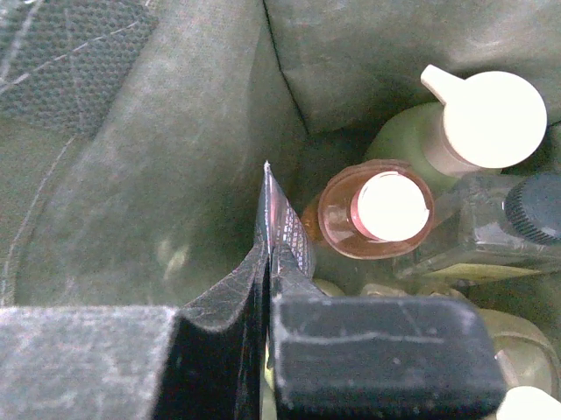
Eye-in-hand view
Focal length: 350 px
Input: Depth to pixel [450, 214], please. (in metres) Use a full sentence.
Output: The depth of pixel [450, 214] is 0.199 metres.
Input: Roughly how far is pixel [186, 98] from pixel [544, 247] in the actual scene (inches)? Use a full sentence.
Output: In the real scene, pixel [186, 98] and pixel [544, 247] are separated by 7.4 inches, point to point.
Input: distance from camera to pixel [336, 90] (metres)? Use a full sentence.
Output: Relative to the camera, pixel [336, 90] sits at a depth of 0.233 metres.
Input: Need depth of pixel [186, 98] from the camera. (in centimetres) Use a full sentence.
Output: The camera sees pixel [186, 98] at a depth of 13.2 centimetres.
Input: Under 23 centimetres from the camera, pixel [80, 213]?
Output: yes
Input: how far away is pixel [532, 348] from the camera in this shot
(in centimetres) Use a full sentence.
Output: The camera sees pixel [532, 348] at a depth of 19.9 centimetres.
